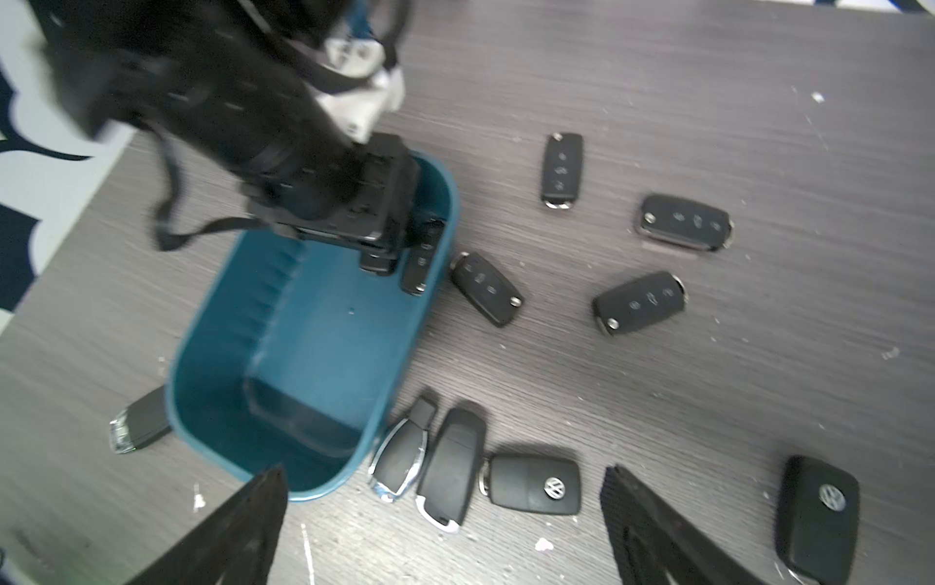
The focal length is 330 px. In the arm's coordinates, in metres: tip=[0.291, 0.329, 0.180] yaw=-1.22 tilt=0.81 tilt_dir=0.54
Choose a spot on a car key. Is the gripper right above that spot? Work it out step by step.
Car key: at (422, 259)
Spot straight below the gripper: (498, 440)
Offset right in the picture ≈ -0.058 m
Offset up in the picture ≈ 0.135 m
Picture right, in the arm's axes = (cos(yaw), sin(yaw)) = (cos(-1.22), sin(-1.22)) = (0.344, -0.939)
Picture up, in the arm's axes = (-sin(yaw), cos(yaw)) = (0.939, 0.344)
Move = offset right × picture right + offset up × picture up = -0.058 × (0.344, -0.939) + 0.135 × (0.939, 0.344) = (0.107, 0.101) m
New position = tip + move = (0.291, 0.329) + (0.107, 0.101) = (0.398, 0.430) m
Distance to move = √(0.107² + 0.101²) = 0.147 m
Lined up (within 0.02 m)? 0.147 ≥ 0.02, so no
